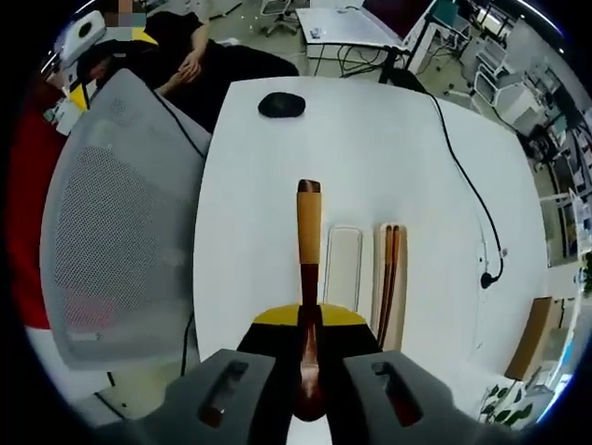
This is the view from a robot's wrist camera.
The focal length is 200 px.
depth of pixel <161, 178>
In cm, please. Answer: It's roughly 28.1 cm from the lens.
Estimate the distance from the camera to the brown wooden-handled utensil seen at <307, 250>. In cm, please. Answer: That's 12.4 cm.
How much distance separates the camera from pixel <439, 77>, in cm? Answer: Roughly 150.2 cm.
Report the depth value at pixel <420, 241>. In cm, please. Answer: It's roughly 30.6 cm from the lens.
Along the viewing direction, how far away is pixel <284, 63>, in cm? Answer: 71.9 cm or so.
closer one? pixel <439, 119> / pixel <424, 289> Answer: Pixel <424, 289> is in front.
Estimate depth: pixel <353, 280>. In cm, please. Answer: Somewhere near 29.5 cm.
